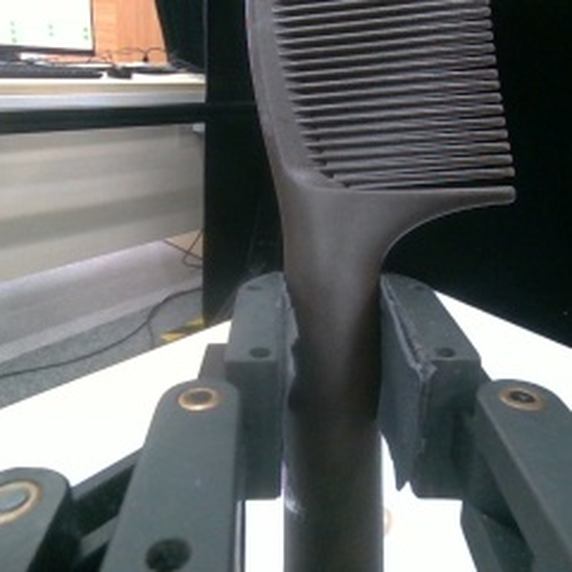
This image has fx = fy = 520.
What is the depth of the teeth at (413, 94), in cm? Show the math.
Actual span ≈ 4.0 cm
Edge pixels: (289, 94), (496, 94)
Span in pixels = 496 − 289 = 207 px
Depth = focal length × actual span / span in pixels = 520 × 4.0 / 207 = 10.0 cm
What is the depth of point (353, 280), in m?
0.087
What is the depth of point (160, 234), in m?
1.619
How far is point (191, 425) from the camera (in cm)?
6.5
